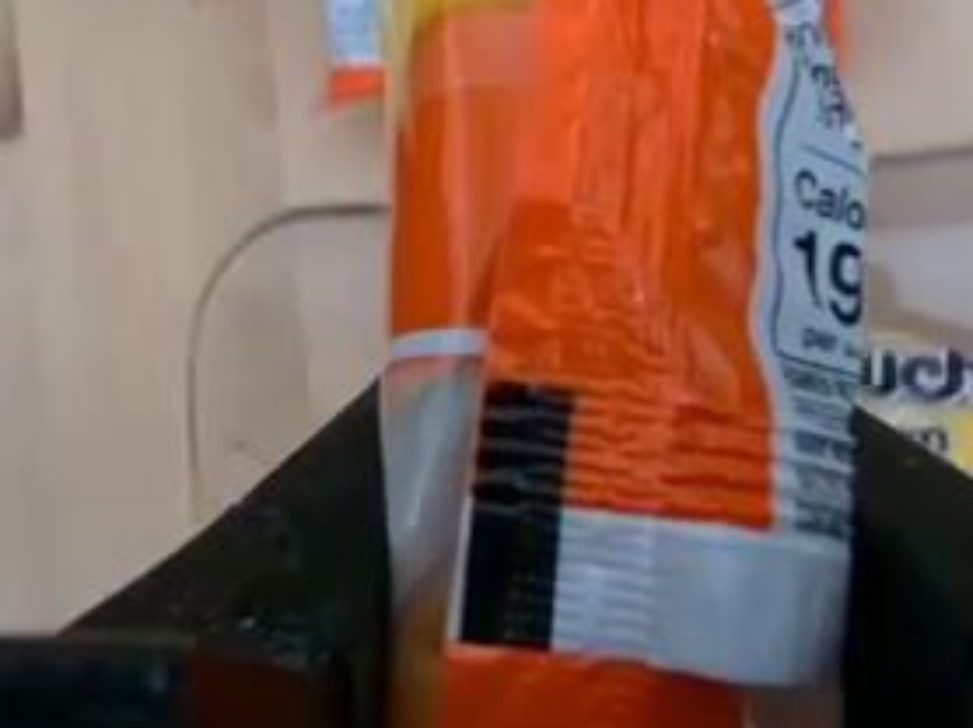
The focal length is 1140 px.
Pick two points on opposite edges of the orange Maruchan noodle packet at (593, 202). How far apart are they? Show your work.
Real span ≈ 3.2 cm
Opposite edges: (395, 201), (864, 204)
Span in pixels = √((864 − 395)² + (204 − 201)²) = 469 px
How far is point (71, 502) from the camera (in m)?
0.357
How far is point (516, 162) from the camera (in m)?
0.070
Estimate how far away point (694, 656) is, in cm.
6.3
